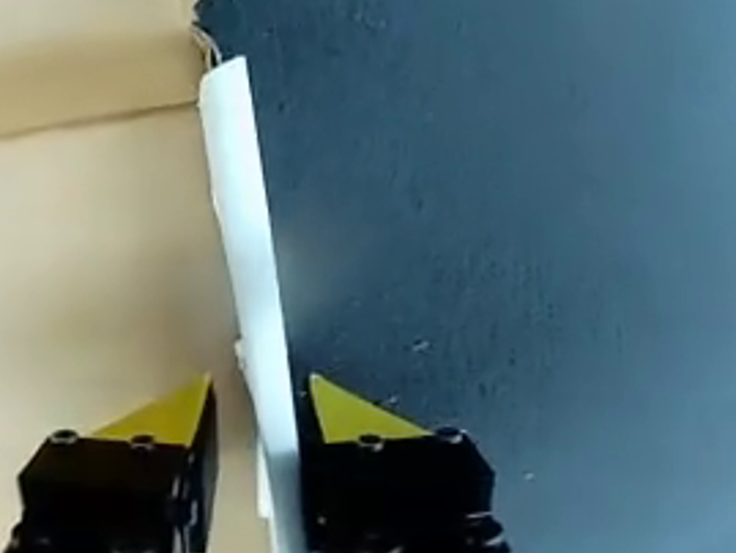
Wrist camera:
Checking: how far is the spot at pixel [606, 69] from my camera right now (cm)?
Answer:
Seen from the camera, the spot at pixel [606, 69] lies at a depth of 11.7 centimeters.
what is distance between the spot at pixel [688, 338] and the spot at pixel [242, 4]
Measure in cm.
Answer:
The real-world distance between the spot at pixel [688, 338] and the spot at pixel [242, 4] is approximately 13.9 centimeters.
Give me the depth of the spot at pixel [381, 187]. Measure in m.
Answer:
In this image, the depth of the spot at pixel [381, 187] is roughly 0.112 meters.
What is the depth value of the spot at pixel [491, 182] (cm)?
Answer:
The camera sees the spot at pixel [491, 182] at a depth of 11.7 centimeters.
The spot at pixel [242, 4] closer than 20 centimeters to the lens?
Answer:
Yep.
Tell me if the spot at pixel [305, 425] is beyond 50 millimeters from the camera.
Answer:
Yep.
